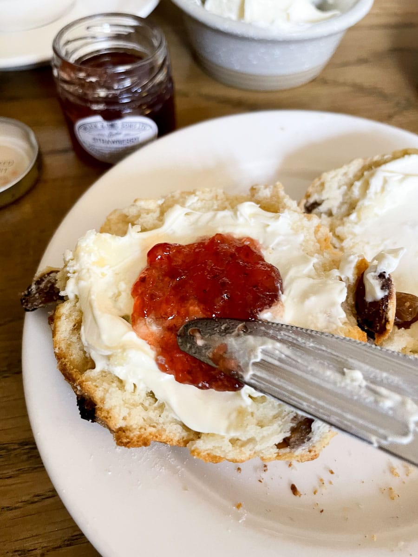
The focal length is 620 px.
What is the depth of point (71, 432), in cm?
16.5
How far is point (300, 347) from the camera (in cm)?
14.4
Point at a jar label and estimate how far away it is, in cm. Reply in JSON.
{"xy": [114, 135], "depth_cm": 21.5}
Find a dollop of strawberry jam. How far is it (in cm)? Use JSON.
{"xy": [200, 296], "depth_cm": 15.7}
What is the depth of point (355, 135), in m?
0.22
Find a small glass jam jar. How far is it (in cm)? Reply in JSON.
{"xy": [113, 84], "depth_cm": 20.0}
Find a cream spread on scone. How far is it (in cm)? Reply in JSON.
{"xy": [181, 223], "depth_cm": 17.7}
